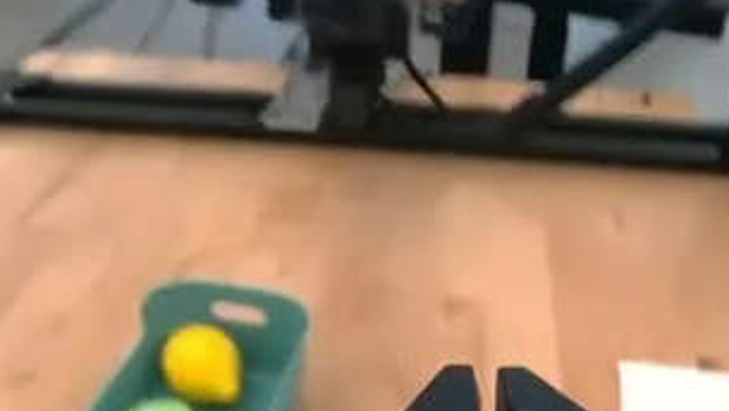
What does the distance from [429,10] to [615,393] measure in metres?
0.274

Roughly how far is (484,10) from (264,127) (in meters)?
0.452

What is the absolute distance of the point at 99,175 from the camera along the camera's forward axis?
2.266ft

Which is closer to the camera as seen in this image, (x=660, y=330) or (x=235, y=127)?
(x=660, y=330)

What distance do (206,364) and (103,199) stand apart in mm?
267

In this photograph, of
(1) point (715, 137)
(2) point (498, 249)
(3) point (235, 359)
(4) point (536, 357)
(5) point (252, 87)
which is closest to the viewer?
(3) point (235, 359)

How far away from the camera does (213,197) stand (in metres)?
0.663

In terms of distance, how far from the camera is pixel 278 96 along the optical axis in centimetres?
76.9

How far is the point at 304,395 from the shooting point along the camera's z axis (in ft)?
1.548

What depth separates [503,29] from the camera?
107.5 centimetres

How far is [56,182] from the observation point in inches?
26.71

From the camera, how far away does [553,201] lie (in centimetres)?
65.9

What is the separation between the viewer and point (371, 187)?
26.62 inches

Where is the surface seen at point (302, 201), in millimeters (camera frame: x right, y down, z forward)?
(-51, -2, 657)

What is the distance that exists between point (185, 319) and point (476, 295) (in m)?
0.207

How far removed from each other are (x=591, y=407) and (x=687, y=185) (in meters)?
0.307

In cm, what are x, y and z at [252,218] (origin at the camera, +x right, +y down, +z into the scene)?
(-9.0, 1.2, 63.5)

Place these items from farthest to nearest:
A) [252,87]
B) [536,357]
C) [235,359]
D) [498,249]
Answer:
[252,87] > [498,249] > [536,357] > [235,359]

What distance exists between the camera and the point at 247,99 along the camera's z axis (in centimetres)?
78.4

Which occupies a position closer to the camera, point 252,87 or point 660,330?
point 660,330

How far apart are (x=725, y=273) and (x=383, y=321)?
0.269 meters

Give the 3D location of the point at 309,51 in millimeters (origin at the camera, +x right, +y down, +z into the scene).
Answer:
(-49, -138, 723)

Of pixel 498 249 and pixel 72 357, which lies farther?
pixel 498 249
